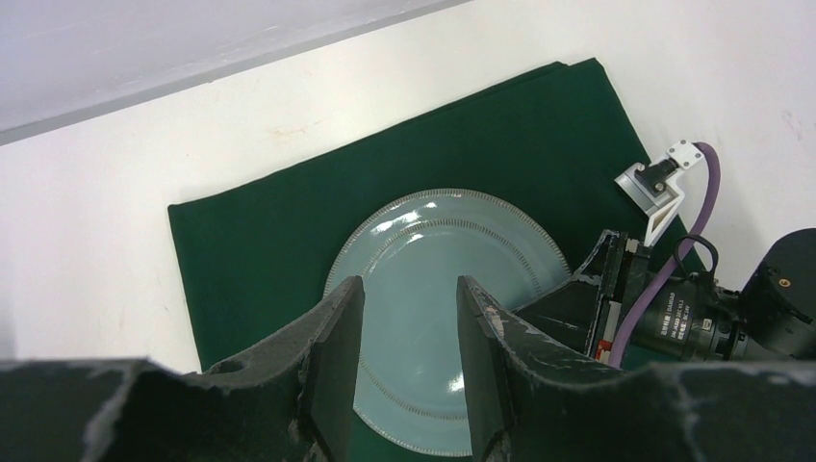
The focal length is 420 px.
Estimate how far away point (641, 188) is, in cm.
31.1
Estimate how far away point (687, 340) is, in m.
0.264
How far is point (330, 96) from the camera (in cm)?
44.4
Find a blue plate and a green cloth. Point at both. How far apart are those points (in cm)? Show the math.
Blue plate: pixel (443, 235), depth ≈ 39.1 cm
Green cloth: pixel (534, 143), depth ≈ 40.2 cm
Difference across the image ≈ 12.6 cm
Depth difference = 40.2 - 39.1 = 1.1 cm
Straight-line distance = sqrt(difference across the image^2 + depth difference^2) = sqrt(12.6^2 + 1.1^2) = 12.6 cm
